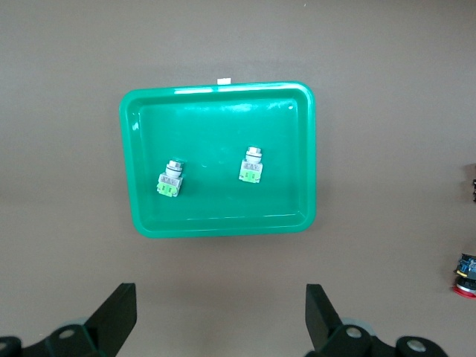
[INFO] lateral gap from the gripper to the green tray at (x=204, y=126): 2.2 in left.
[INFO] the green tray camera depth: 20.5 in.
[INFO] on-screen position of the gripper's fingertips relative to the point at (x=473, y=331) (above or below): Above.
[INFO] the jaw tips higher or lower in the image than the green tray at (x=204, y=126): Lower.
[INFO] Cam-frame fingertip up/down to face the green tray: Up.
